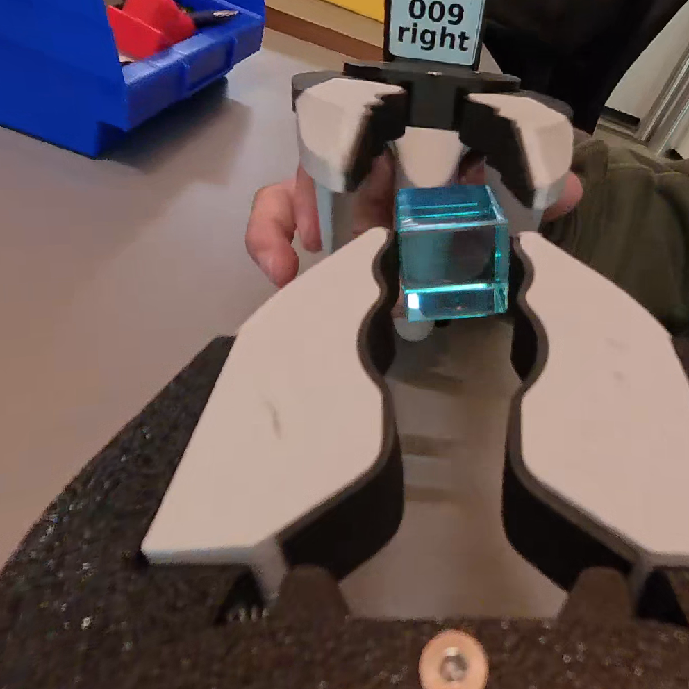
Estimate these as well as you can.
Estimate how far from the lens the point at (455,344) is.
29.6 centimeters

Please compare the point at (62,461) and the point at (680,147) and say which is nearer to the camera.
The point at (62,461)

How far is the point at (526,414) from the point at (578,228)?
28.5 centimeters

Find the depth of the point at (69,479).
20.4 centimeters

Tell me if the point at (578,228) is beyond 70 centimeters from the camera.
No

camera to the point at (83,439) distance pls
21.5 centimeters

